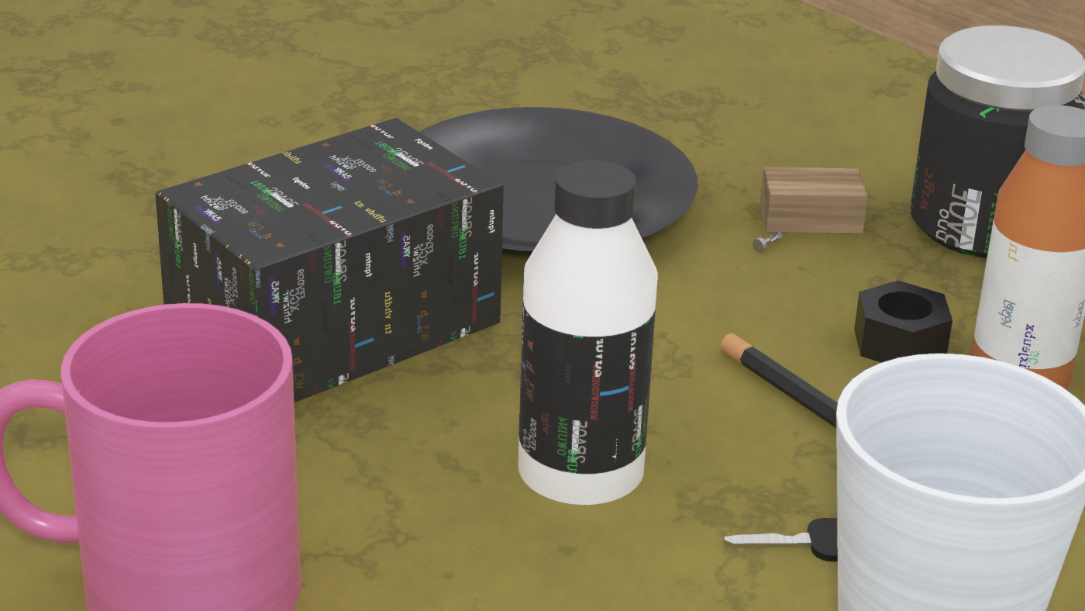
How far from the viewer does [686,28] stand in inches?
47.59

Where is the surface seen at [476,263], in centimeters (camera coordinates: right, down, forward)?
(-2.9, -1.9, 88.9)

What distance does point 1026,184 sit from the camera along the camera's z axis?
83.8 cm

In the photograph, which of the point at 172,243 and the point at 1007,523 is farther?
the point at 172,243

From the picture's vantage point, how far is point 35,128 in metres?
1.069

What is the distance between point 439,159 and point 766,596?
257 mm

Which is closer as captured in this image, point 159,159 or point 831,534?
point 831,534

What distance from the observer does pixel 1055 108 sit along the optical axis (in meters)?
0.844

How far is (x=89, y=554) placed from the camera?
71.2 cm

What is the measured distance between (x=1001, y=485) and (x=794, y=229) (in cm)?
31.2

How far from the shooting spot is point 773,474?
2.703 feet

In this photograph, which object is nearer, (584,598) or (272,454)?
(272,454)

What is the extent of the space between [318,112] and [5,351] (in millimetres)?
270

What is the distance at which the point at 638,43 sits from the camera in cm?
118.7

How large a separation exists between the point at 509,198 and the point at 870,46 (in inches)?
11.67

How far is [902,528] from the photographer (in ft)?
2.092

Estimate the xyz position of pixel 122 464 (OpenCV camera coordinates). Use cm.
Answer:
(-14.0, 5.3, 67.6)
